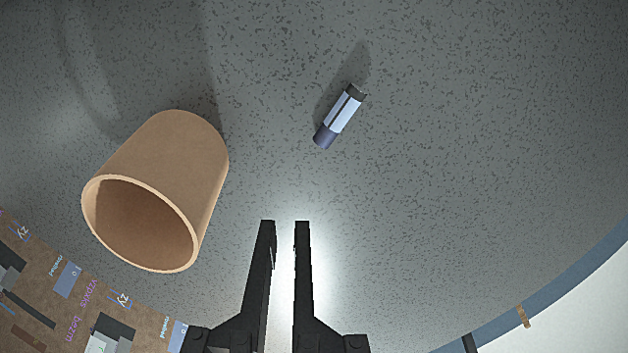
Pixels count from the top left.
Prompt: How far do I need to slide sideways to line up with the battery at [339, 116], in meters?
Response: 0.030 to the right

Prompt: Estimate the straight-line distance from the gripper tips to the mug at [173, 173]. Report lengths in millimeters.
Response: 75

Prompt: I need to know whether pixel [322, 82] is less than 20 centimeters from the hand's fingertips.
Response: Yes

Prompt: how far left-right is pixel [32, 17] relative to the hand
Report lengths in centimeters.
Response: 23.2 to the left

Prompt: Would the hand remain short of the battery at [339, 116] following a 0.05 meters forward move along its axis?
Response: Yes

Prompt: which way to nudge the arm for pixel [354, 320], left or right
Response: right

